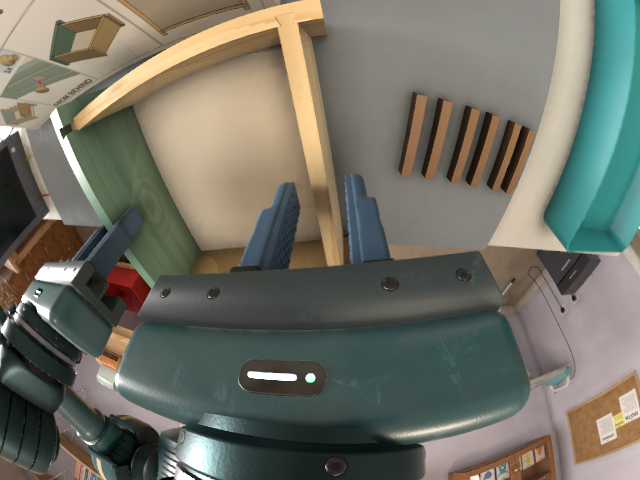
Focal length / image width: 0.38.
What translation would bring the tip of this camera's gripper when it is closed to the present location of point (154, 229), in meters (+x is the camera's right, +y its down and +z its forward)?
(-0.175, 0.019, 0.065)

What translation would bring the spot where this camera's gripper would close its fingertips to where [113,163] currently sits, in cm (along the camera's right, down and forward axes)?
(-18.9, -4.0, 0.8)

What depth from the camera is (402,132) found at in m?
0.20

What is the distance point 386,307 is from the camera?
0.179 ft

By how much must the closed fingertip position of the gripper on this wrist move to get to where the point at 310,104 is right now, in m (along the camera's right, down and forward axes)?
(-0.006, -0.041, -0.035)

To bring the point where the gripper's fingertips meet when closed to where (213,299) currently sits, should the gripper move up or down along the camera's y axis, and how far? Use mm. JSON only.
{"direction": "down", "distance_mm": 47}

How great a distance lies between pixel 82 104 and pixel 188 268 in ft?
0.72

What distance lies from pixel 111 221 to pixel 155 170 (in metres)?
0.08

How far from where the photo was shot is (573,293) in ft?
3.42

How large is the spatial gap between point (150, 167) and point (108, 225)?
80mm

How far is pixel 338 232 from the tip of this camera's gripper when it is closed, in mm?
64

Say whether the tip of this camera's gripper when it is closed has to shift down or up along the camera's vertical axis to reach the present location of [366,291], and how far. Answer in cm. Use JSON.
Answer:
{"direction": "down", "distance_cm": 4.3}

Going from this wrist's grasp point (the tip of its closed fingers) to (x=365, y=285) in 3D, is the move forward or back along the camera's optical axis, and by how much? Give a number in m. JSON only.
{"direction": "back", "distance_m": 0.089}

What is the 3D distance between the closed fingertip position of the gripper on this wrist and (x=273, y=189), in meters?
0.10

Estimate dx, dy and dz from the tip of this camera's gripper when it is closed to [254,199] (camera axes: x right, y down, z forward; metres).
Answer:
(-0.070, -0.012, 0.096)

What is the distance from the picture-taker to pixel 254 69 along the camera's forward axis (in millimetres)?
160

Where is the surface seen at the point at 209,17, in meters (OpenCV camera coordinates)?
(-0.085, -0.171, 0.117)

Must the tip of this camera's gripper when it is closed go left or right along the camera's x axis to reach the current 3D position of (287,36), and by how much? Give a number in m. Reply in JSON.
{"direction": "left", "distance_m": 0.017}

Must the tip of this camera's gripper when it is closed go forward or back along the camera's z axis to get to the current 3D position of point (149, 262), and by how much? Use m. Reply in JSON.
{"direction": "forward", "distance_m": 0.054}

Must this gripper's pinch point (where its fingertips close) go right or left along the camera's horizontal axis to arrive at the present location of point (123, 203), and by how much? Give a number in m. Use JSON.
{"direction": "left", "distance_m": 0.184}
